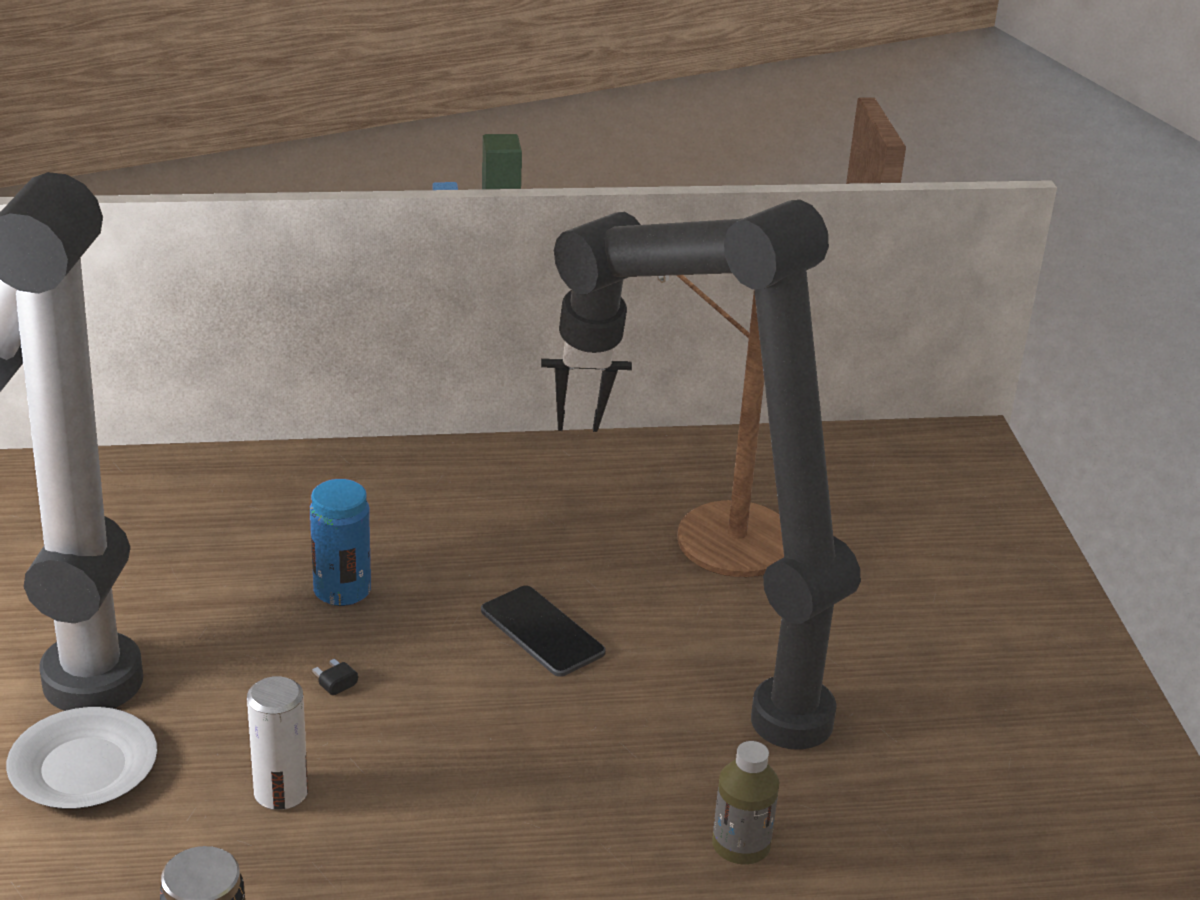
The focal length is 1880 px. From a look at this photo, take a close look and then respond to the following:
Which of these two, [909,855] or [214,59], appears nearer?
[909,855]

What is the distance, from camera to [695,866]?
5.953 feet

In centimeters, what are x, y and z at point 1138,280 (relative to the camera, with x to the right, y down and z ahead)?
(130.5, -41.1, 455.1)

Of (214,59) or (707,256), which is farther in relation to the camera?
(214,59)

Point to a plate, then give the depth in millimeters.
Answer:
(81,757), 1892 millimeters

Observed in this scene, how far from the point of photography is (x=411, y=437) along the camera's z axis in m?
2.413

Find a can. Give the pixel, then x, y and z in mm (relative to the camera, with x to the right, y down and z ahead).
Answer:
(278, 742), at (-308, 280, 1796)

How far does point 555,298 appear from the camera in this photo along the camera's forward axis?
2.334 metres

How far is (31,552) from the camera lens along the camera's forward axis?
2174 millimetres

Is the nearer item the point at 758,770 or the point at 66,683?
the point at 758,770

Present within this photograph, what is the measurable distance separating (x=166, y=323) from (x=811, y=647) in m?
0.904

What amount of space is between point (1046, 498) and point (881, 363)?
27.6 cm

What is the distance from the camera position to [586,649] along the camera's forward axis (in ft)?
6.774

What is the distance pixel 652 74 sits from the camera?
5417 mm

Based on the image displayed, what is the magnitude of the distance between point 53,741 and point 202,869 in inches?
14.46

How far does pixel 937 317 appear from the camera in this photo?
95.53 inches

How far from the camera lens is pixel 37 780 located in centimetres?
185.7

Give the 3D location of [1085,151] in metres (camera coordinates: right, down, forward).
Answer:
(1.337, -0.822, 5.170)

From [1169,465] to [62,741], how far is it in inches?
103.47
